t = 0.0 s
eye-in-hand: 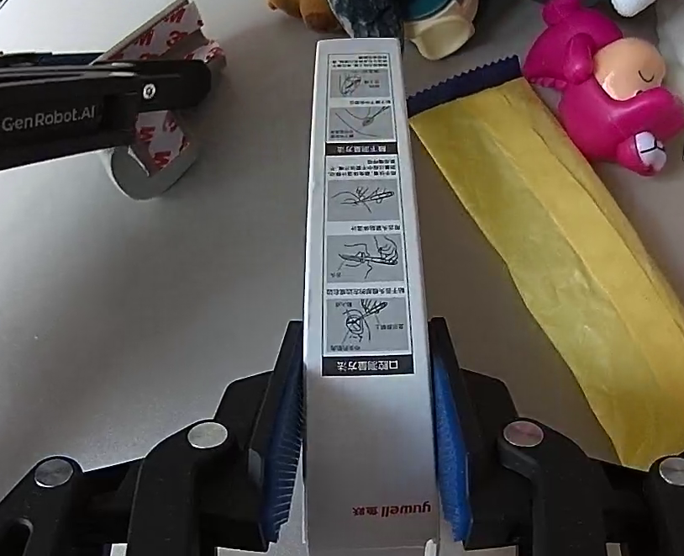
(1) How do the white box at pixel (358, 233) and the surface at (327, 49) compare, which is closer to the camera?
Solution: The white box at pixel (358, 233).
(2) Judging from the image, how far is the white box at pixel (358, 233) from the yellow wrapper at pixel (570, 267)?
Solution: 60 mm.
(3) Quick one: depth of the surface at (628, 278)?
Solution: 123 mm.
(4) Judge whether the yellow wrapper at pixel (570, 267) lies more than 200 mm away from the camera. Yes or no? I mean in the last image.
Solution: No.
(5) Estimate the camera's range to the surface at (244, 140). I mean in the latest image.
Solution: 183 mm.
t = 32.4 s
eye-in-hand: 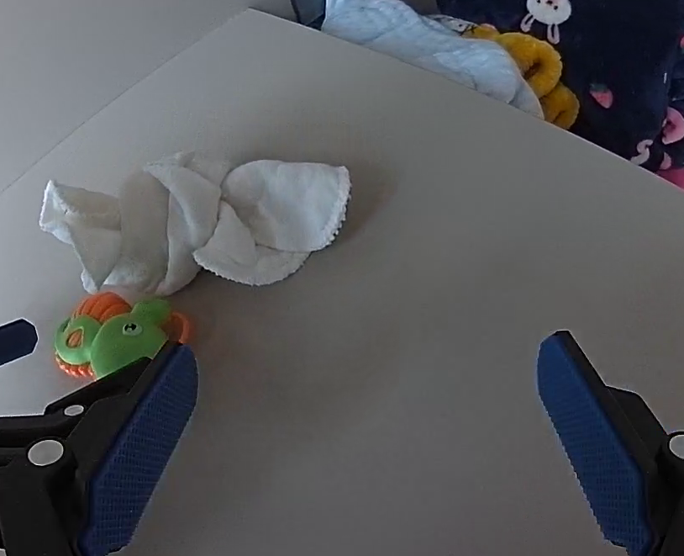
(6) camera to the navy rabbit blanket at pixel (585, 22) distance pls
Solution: 334 mm.
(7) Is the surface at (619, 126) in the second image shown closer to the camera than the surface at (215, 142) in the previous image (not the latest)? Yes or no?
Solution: No.
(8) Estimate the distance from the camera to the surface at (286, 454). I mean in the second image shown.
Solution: 190 mm.
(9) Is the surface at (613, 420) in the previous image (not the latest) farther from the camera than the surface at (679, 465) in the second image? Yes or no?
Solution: Yes.
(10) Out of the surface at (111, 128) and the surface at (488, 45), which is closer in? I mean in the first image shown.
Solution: The surface at (111, 128).
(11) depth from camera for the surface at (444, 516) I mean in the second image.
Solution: 163 mm.
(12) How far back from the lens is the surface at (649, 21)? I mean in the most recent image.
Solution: 307 mm.
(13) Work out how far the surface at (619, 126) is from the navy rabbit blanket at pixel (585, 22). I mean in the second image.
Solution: 88 mm.
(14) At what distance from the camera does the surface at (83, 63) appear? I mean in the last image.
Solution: 345 mm.
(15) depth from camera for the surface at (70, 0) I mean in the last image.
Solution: 307 mm.
